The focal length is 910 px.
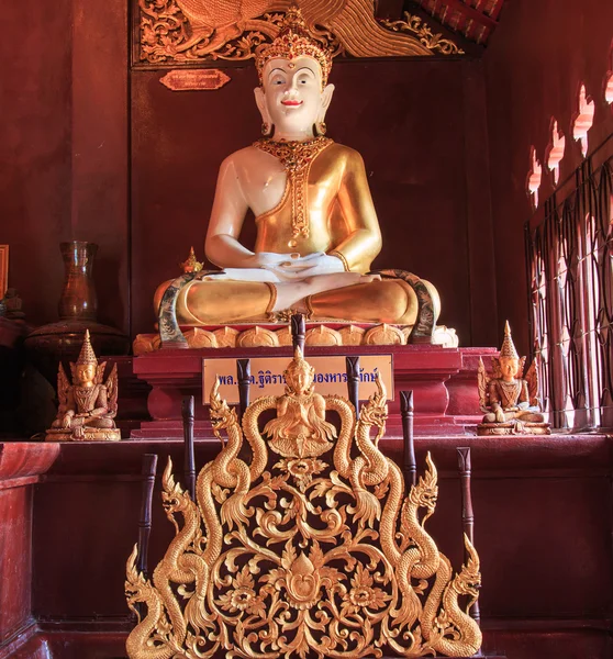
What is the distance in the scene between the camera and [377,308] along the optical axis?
3.62 metres

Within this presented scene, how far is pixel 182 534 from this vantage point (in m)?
1.95

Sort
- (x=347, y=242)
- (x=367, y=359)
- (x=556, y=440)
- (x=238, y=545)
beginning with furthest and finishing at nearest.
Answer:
1. (x=347, y=242)
2. (x=367, y=359)
3. (x=556, y=440)
4. (x=238, y=545)

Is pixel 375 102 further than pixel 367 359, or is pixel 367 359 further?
pixel 375 102

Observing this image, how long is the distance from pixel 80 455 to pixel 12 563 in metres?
0.34

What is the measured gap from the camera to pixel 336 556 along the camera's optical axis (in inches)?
75.9

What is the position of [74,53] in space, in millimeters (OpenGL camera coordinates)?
(-1297, 1542, -5098)

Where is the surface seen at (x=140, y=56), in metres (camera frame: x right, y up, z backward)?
(-0.96, 1.58, -5.28)

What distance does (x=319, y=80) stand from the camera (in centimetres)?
450

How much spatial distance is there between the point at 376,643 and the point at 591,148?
2.33 meters

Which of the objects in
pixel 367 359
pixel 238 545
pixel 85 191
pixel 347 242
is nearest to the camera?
pixel 238 545

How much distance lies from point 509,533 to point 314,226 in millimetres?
2271

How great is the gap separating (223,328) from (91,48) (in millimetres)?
2362

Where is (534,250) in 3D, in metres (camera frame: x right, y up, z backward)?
(1.11, 0.38, -4.44)

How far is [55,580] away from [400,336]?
5.20ft

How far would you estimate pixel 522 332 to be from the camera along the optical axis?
4.66 m

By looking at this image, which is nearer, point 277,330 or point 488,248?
point 277,330

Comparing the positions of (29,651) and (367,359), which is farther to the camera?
(367,359)

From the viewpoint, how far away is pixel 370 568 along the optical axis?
1.92m

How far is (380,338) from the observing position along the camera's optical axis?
348 centimetres

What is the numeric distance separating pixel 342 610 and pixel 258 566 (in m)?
0.31

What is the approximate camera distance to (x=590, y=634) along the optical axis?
2.40 metres

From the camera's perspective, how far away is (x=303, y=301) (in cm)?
377
